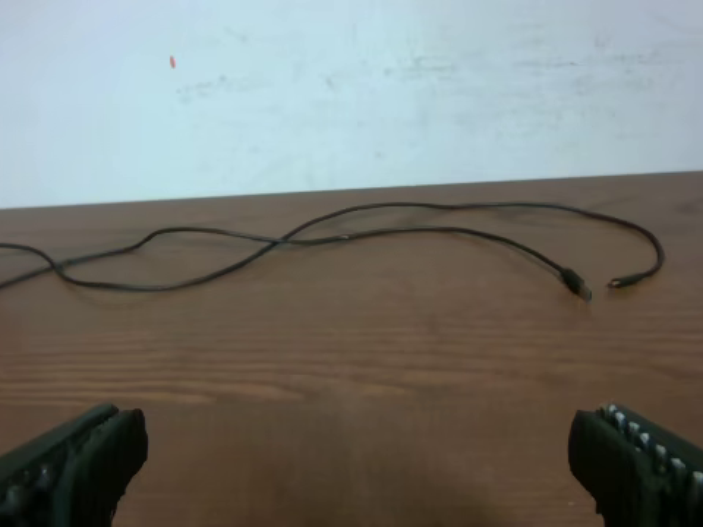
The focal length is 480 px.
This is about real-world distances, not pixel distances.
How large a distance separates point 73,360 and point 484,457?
12.01 inches

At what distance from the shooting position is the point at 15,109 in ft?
1.86

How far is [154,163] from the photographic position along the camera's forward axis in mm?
599

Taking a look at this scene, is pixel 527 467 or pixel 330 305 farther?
pixel 330 305

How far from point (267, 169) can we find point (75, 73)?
0.782 feet

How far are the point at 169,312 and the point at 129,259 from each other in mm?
119

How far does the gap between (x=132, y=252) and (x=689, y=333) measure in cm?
51.4

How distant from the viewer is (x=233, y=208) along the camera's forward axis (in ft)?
1.91

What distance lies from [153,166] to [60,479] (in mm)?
590

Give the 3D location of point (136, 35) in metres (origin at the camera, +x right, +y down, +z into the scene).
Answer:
(-0.236, -0.251, 0.525)

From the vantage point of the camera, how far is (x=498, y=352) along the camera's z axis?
343mm

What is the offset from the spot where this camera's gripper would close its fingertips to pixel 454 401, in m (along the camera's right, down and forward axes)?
(0.066, 0.056, 0.211)

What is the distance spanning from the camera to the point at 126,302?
1.404 feet

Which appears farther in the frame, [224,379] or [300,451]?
[224,379]

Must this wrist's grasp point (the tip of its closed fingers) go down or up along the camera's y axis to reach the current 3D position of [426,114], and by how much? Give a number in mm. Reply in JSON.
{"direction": "up", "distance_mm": 209}

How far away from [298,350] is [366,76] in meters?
0.34

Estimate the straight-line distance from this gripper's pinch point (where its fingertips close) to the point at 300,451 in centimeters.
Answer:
20.5

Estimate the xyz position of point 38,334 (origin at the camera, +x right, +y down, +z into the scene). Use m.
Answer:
(-0.259, 0.059, 0.397)

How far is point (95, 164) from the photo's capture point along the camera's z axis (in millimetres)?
600

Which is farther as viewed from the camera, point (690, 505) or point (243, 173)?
point (243, 173)

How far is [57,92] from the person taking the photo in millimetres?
557

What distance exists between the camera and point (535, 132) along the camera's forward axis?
0.57 metres

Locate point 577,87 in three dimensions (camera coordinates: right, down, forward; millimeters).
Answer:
(261, -204, 541)

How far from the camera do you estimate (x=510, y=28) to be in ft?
1.68

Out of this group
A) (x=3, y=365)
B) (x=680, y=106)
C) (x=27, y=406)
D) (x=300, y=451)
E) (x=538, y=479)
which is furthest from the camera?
(x=680, y=106)

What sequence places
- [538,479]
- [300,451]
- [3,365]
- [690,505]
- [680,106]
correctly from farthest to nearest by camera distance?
[680,106]
[3,365]
[300,451]
[538,479]
[690,505]

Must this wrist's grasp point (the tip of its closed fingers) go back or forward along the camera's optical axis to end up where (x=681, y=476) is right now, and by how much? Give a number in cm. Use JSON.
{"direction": "back", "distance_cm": 3.0}
